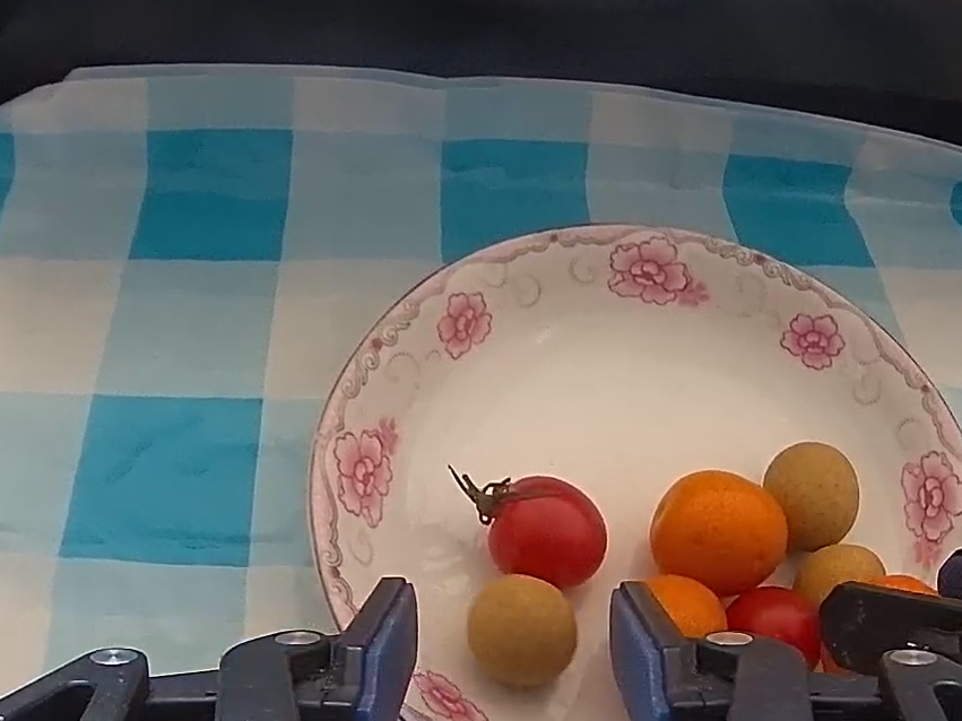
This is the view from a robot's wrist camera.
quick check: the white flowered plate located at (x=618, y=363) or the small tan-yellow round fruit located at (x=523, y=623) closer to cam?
small tan-yellow round fruit
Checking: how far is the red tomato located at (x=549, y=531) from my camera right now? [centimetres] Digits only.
20.2
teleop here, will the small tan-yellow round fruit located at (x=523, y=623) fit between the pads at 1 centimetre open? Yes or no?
No
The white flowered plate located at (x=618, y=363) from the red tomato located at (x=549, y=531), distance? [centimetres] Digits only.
7.3
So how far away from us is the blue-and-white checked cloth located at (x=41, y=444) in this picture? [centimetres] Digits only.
22.5
